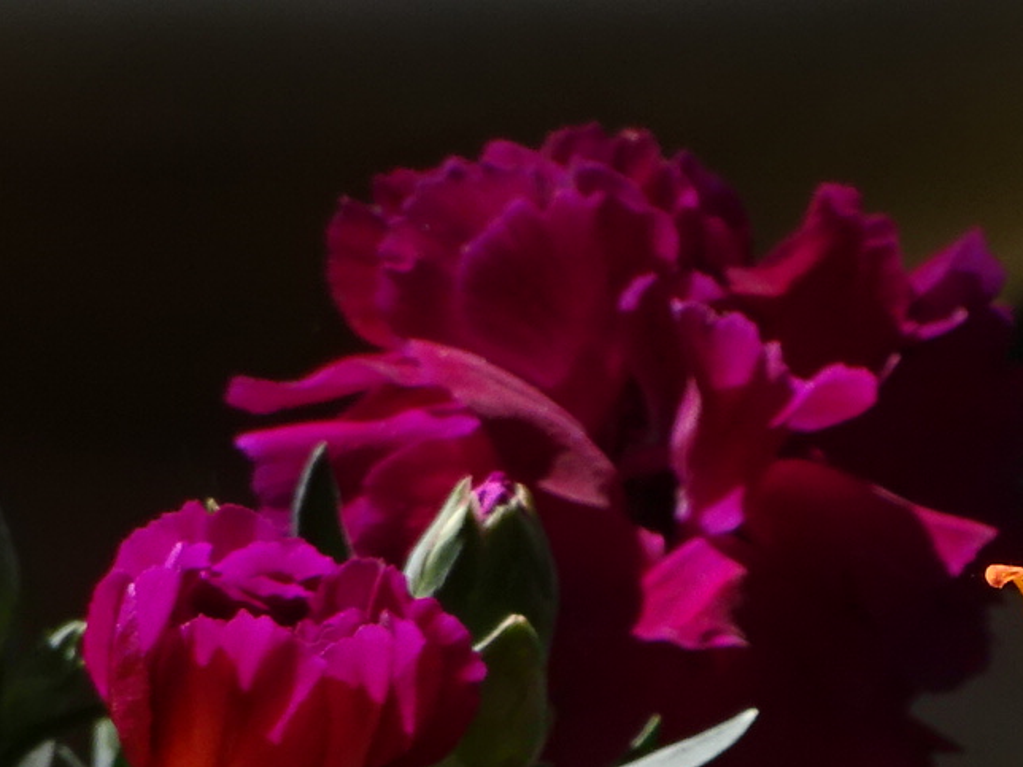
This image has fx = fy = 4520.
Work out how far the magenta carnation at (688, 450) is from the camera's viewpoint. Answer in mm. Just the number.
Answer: 339
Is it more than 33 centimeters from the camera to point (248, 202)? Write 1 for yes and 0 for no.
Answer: 1
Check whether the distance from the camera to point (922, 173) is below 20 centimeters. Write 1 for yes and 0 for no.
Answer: 0
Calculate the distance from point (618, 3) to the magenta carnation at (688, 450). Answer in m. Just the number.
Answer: 0.107
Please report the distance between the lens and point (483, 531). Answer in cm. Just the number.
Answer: 31.5
